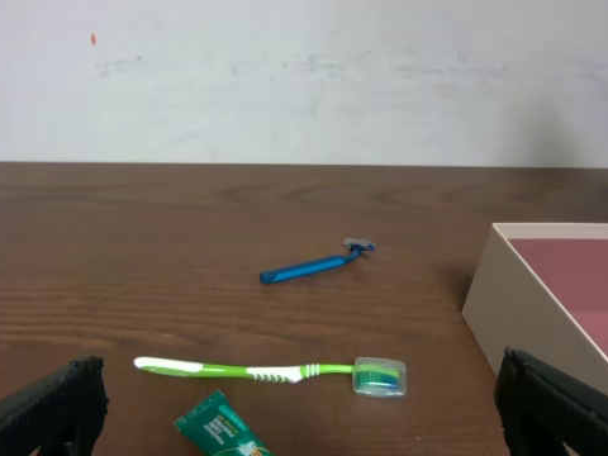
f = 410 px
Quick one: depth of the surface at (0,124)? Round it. 0.55 m.
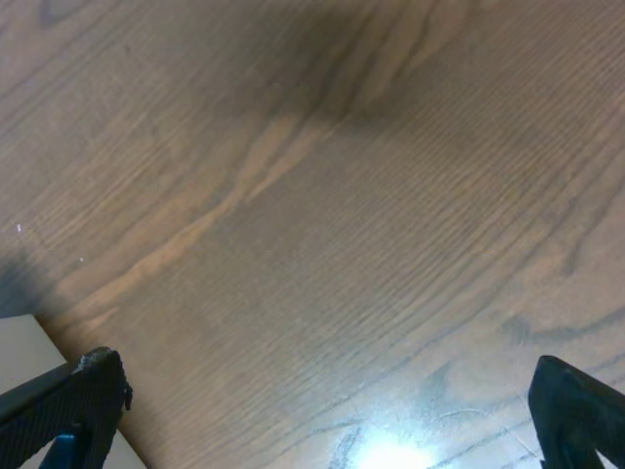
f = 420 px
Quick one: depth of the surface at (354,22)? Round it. 0.32 m.
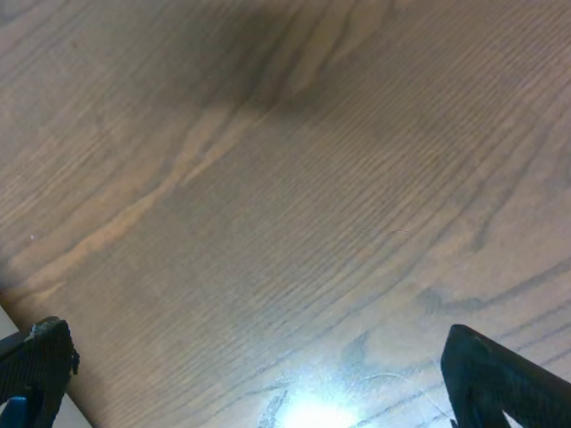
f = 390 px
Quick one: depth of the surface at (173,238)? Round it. 0.32 m.
